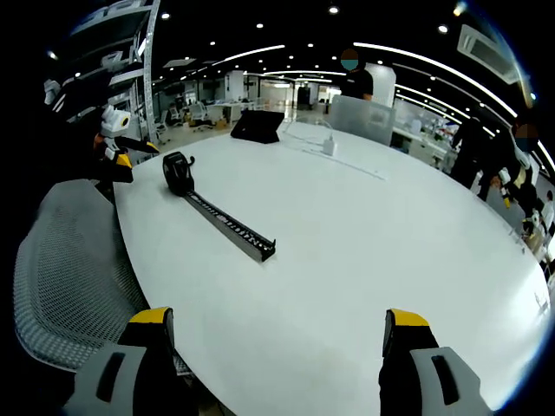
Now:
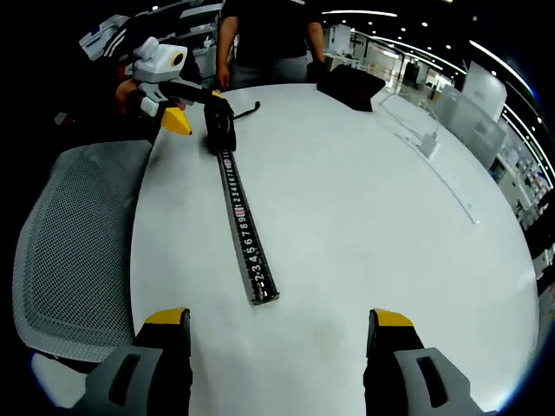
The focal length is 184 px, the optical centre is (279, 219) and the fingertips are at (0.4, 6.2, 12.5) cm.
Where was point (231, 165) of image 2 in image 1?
[198, 199]
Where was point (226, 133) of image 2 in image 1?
[186, 177]
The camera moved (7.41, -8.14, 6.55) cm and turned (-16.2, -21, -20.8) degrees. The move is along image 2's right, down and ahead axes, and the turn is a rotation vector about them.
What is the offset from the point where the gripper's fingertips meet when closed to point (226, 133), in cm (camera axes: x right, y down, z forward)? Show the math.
Same point in image 1: (186, 177)
Lens distortion: too large to triangulate
Depth by eye ≈ 26.9 cm
Right of the camera ≈ -8.7 cm
Down from the camera ≈ -14.2 cm
From the fingertips = (right, down, depth) - fingertips = (-8.7, -14.2, 26.9) - (0.4, 6.2, 12.5) = (-9.1, -20.4, 14.4) cm
Is that point where the fingertips would close? no
